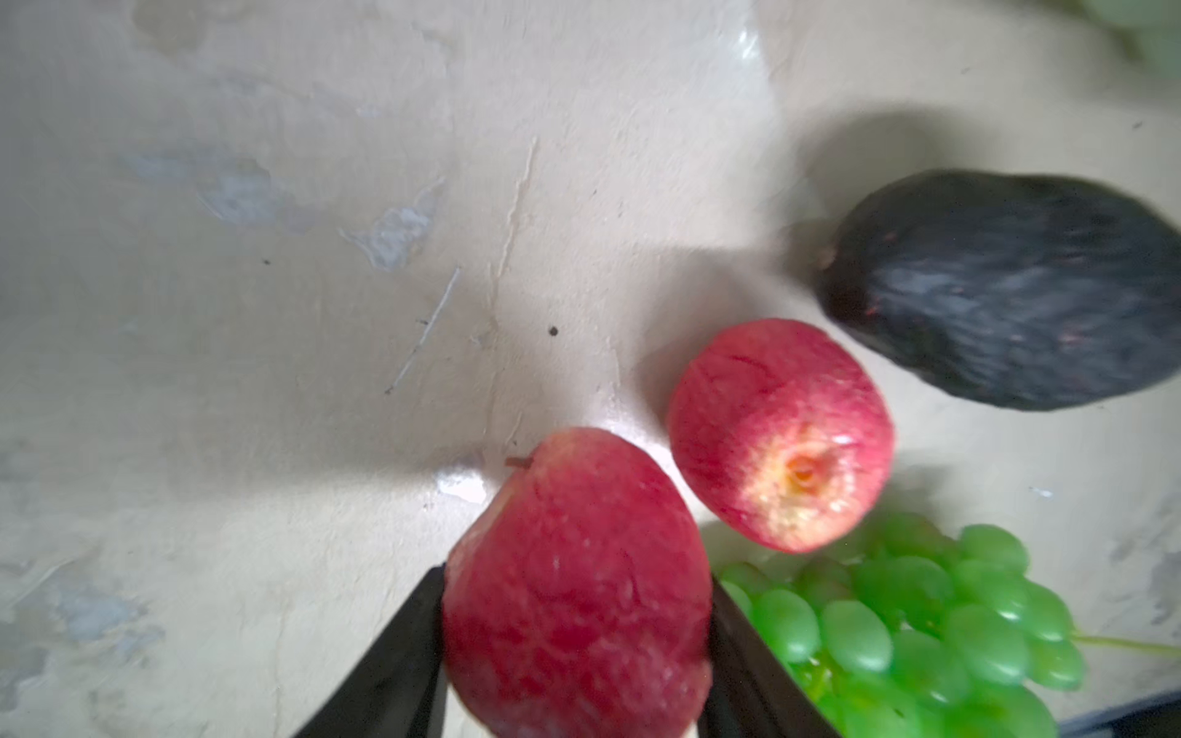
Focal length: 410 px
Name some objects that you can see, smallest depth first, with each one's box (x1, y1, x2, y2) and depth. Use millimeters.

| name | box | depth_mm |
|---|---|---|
| pale green object | [974, 685, 1059, 738] | 115 |
| pale green object | [836, 673, 923, 738] | 117 |
| pale green object | [944, 604, 1030, 685] | 118 |
| pale green object | [891, 630, 972, 707] | 121 |
| pale green object | [820, 600, 893, 672] | 123 |
| pale green object | [751, 589, 821, 665] | 129 |
| pale green object | [951, 560, 1029, 622] | 131 |
| green grape bunch | [718, 513, 1086, 738] | 131 |
| pale green object | [887, 556, 955, 633] | 135 |
| pale green object | [1020, 581, 1073, 641] | 135 |
| pale green object | [959, 524, 1030, 575] | 149 |

